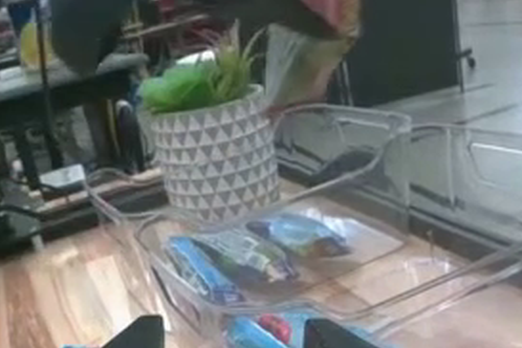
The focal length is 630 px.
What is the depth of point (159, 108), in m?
0.663
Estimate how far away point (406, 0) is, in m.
4.558
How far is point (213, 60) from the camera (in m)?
0.669
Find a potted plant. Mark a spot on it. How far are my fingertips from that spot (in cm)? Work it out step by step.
Where the fingertips would meet: pixel (234, 336), depth ≈ 10.9 cm
Potted plant: pixel (205, 106), depth ≈ 65.8 cm
Forward = object depth − fingertip depth = 65.8 − 10.9 = 54.9 cm
Right of the fingertips ≈ 2.3 cm
Down from the fingertips ≈ -15.0 cm
Total distance = √(forward² + right² + down²) = √(54.9² + 2.3² + (-15.0)²) = 57.0 cm
